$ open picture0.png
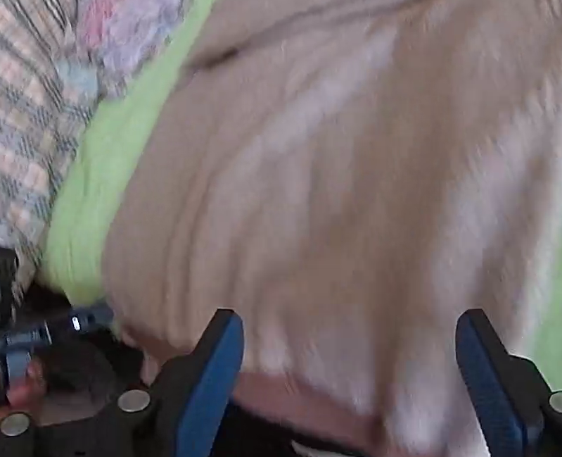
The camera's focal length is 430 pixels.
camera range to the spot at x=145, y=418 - 0.08 m
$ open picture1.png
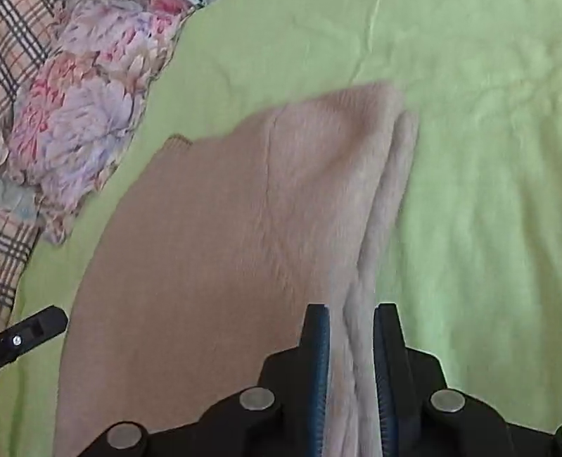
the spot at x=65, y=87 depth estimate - 0.63 m
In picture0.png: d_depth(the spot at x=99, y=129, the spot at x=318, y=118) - 0.45 m
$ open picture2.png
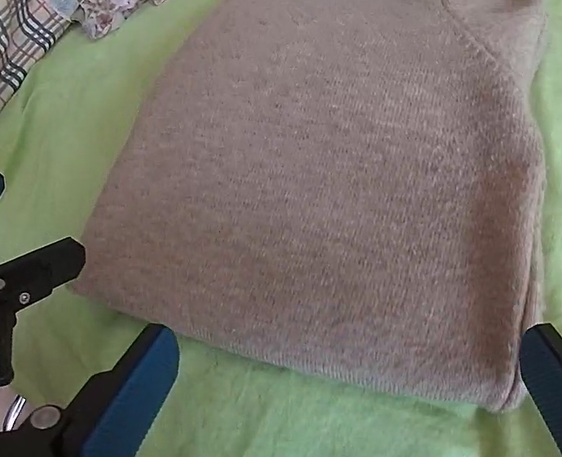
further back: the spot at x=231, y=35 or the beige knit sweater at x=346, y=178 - the spot at x=231, y=35
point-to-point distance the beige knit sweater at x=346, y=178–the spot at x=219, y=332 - 0.09 m
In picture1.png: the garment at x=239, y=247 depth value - 0.21 m
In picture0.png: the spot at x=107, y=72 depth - 0.79 m
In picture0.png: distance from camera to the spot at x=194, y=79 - 0.48 m
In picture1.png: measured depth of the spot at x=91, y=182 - 0.62 m
